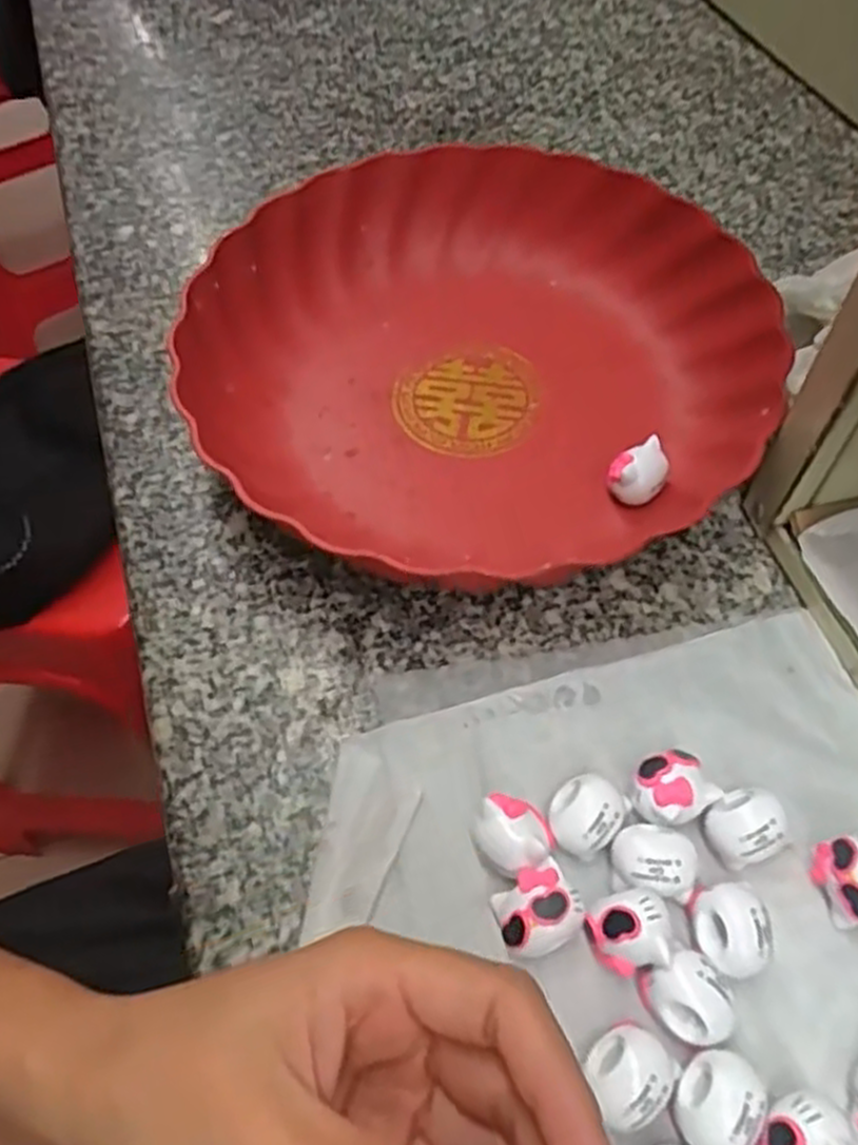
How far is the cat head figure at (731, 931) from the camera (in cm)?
24.5
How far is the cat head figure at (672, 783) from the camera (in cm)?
26.7
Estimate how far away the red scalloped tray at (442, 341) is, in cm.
36.5
